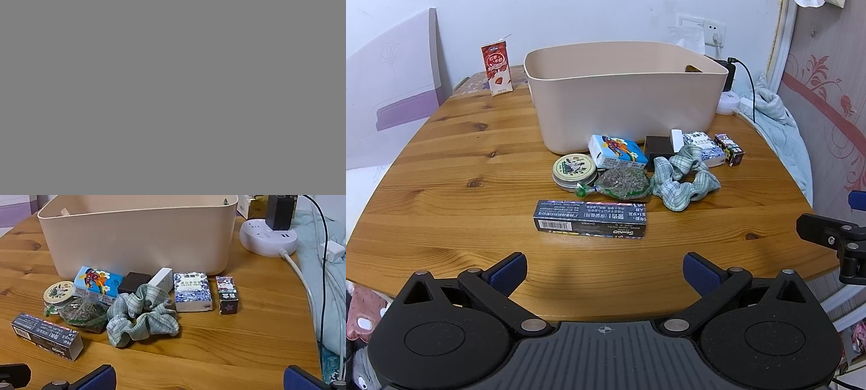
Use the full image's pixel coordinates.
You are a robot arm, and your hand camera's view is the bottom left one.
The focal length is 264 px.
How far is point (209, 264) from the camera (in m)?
0.377
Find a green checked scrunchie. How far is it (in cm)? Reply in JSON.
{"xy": [142, 320], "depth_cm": 27.7}
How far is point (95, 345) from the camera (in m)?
0.291
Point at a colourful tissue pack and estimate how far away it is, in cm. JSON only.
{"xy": [97, 284], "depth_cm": 33.0}
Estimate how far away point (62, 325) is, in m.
0.311
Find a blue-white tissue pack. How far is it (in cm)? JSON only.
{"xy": [192, 291], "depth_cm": 34.0}
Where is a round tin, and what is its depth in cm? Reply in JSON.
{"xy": [58, 293], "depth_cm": 33.1}
